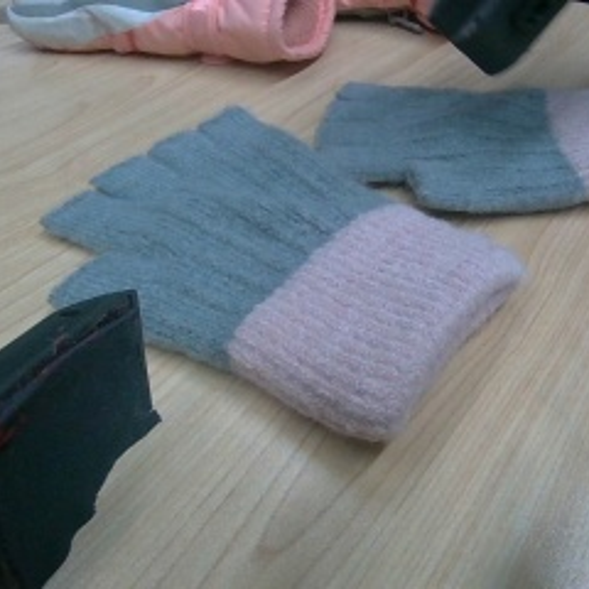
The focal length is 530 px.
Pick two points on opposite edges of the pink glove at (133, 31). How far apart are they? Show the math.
Physical size ≈ 18.5 cm
Edge pixels: (15, 31), (327, 31)
Size in pixels = 327 - 15 = 312 px
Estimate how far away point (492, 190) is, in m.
0.199
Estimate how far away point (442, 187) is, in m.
0.198
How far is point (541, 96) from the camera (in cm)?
24.4
